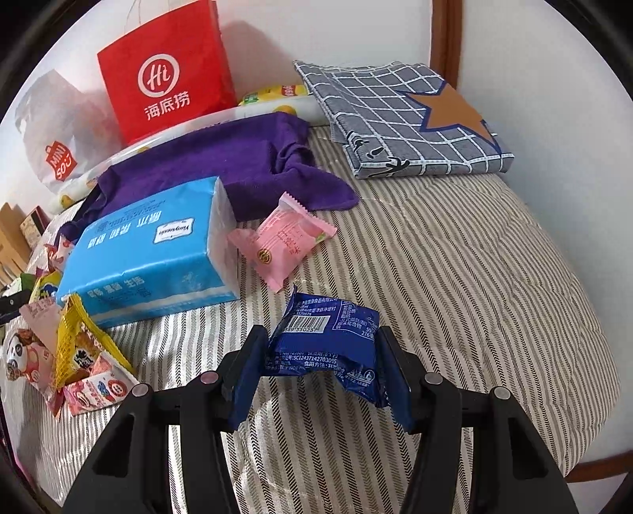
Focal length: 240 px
Going straight from the folded checked cloth seen at (400, 119) to the blue tissue pack seen at (146, 261) covers 33.5cm.
Going straight from the striped quilt seen at (455, 277) to the point at (167, 272) covers 19.8cm.
Going straight from the blue packet seen at (328, 348) to the pink packet seen at (283, 241) covers 9.3cm.
Going straight from the point at (270, 281) to the purple towel seen at (222, 158) covers 22.0cm.
Going straight from the point at (115, 232) to the point at (290, 422) covers 17.5cm.
Going straight from the point at (235, 237) to the point at (192, 262) covers 5.1cm.
Of the two, the folded checked cloth seen at (400, 119) and the blue tissue pack seen at (146, 261), the one nearest the camera is the blue tissue pack.
The camera is separated from the point at (270, 281) by 16.6cm.
